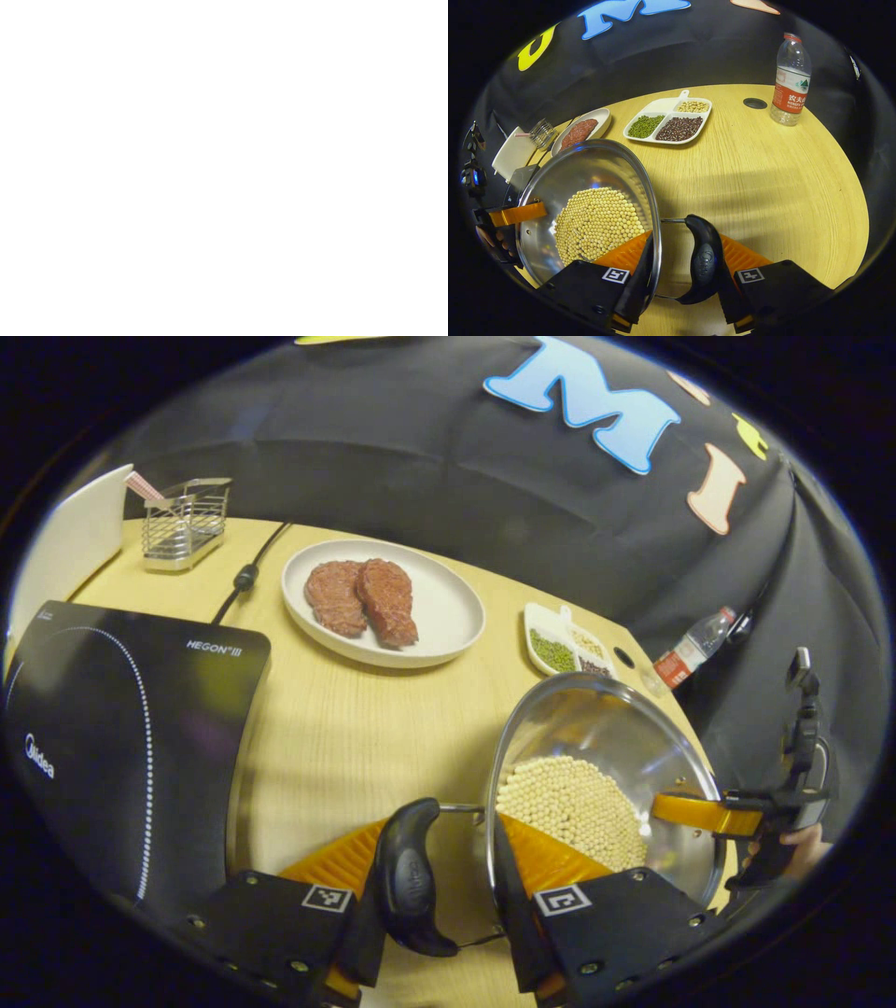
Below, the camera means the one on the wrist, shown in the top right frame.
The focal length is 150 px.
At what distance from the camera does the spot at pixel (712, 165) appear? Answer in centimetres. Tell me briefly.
The spot at pixel (712, 165) sits 19.7 cm from the camera.
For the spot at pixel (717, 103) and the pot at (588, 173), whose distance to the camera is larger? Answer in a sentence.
Seen from the camera, of the spot at pixel (717, 103) and the pot at (588, 173) the further one is the spot at pixel (717, 103).
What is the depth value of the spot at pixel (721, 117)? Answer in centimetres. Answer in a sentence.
The estimated depth of the spot at pixel (721, 117) from the camera is 26.2 cm.
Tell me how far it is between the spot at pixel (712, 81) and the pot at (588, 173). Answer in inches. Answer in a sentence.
The actual distance between the spot at pixel (712, 81) and the pot at (588, 173) is close to 17.1 in.
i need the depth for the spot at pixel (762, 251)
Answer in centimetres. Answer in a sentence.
In this image, the depth of the spot at pixel (762, 251) is roughly 11.0 cm.
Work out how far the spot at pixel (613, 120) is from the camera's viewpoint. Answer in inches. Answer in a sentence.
Relative to the camera, the spot at pixel (613, 120) sits at a depth of 14.9 in.
